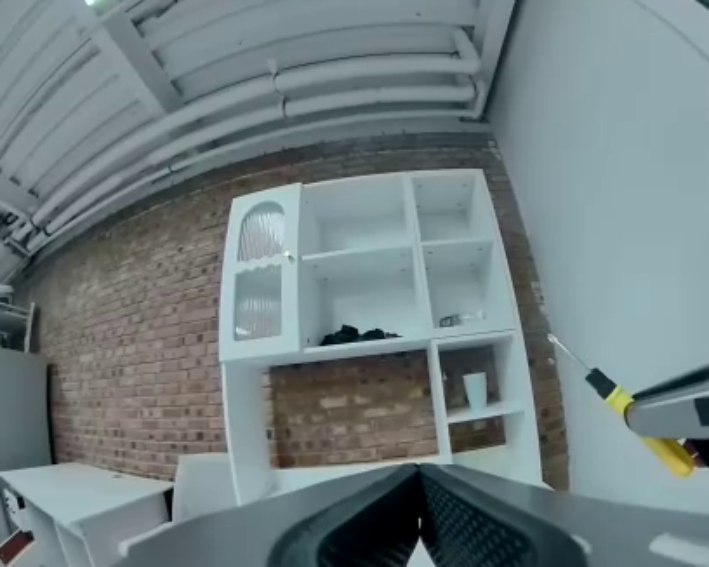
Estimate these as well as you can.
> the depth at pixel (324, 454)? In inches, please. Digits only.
39.3
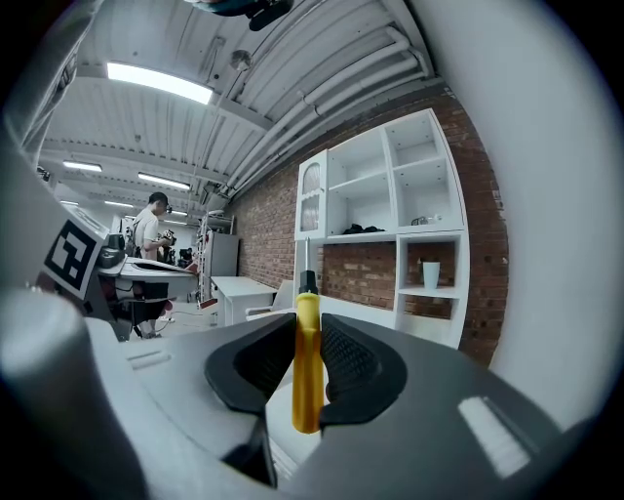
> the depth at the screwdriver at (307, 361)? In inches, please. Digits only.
3.6
